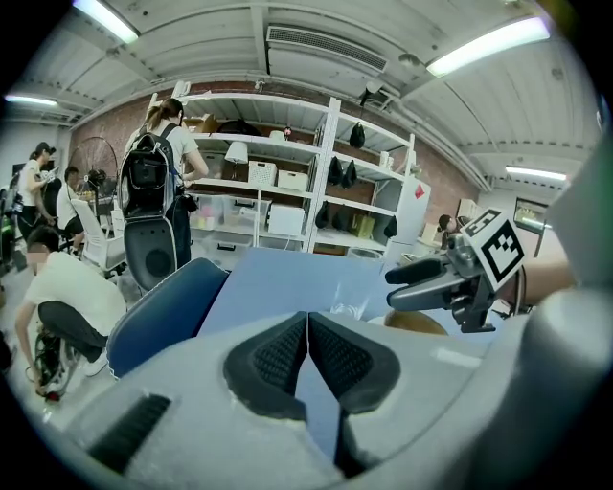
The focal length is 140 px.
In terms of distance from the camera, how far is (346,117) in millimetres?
1103

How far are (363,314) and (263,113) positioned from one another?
76.41 inches

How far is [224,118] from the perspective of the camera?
4.304ft

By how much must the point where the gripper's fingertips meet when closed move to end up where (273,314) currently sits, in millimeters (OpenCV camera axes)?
(-63, 67, 113)

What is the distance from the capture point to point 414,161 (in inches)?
55.84

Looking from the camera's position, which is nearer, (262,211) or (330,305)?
(330,305)

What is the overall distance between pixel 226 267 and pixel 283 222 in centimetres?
74.1

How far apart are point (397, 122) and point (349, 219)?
1.787 m

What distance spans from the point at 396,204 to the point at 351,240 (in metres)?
0.703

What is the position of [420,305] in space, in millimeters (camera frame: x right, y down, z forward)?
(136, 76, 139)

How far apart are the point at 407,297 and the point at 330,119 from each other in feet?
5.022

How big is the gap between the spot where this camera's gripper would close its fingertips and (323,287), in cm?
22.8

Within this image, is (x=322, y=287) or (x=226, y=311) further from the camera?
(x=322, y=287)

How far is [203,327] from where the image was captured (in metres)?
0.161

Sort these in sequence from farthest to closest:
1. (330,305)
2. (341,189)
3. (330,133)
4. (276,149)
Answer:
(341,189)
(276,149)
(330,133)
(330,305)

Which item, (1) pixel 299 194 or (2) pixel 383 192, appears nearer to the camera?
(1) pixel 299 194

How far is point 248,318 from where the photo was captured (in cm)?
20.3

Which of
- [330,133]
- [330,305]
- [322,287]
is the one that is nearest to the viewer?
[330,305]

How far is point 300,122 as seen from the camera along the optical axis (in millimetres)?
1422

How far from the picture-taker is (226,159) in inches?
44.06

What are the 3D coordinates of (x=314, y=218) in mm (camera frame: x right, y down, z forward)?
(79, -228, 1361)

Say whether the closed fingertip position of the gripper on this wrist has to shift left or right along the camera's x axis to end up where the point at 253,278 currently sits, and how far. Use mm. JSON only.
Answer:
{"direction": "left", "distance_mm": 127}

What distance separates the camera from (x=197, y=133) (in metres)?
0.931

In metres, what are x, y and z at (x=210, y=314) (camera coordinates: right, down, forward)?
(-0.149, 0.112, 0.186)

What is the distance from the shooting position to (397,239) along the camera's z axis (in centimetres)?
165.5

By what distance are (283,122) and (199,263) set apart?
6.267 ft

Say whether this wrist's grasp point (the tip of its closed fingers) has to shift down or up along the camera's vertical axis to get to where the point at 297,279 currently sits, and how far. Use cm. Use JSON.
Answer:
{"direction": "down", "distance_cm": 3.7}
